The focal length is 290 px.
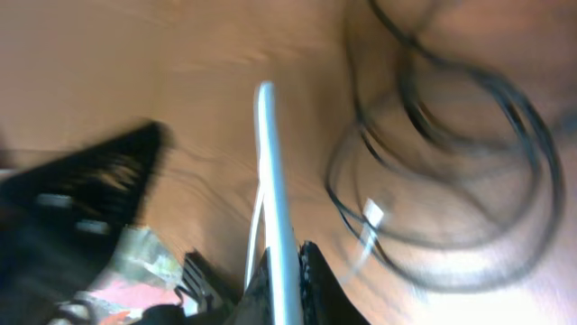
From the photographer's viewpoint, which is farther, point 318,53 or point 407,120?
point 318,53

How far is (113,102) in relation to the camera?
78.5cm

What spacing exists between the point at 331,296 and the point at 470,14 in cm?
25.6

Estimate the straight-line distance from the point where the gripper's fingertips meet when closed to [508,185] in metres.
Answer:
0.196

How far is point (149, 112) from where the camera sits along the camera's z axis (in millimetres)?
827

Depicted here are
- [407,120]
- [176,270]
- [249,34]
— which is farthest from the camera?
[176,270]

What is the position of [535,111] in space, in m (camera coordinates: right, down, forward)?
(0.170, -0.034, 0.197)

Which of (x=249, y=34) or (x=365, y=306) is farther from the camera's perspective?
(x=249, y=34)

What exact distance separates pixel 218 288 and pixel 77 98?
1.998ft

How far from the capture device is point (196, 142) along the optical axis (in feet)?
1.939

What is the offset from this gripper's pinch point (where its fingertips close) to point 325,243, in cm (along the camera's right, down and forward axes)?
(4.6, 5.9, 23.9)

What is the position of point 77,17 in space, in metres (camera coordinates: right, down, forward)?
(-0.505, -0.348, 0.703)

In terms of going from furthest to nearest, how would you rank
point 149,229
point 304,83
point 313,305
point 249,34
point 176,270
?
point 149,229
point 176,270
point 249,34
point 304,83
point 313,305

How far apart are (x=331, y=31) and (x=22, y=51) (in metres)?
0.727

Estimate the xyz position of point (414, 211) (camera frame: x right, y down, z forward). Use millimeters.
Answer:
(114, 45, 258)

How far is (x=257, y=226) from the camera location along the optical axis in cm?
43.4

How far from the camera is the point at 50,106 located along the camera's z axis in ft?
2.309

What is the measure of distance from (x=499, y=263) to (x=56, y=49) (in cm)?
91.4

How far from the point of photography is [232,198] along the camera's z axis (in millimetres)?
486

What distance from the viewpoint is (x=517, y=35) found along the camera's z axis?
205 mm

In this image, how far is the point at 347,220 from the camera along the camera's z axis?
1.025ft

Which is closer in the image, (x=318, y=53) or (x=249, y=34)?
(x=318, y=53)

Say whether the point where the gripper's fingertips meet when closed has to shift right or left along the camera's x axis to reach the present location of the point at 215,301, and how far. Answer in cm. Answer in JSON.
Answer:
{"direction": "left", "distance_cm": 11.2}

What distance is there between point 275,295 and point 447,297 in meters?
0.230

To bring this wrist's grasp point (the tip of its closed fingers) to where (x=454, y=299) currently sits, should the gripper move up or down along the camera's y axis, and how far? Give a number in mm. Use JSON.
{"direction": "down", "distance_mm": 76}

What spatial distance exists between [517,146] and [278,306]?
8.68 inches

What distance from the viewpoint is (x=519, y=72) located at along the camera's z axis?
20.4 cm
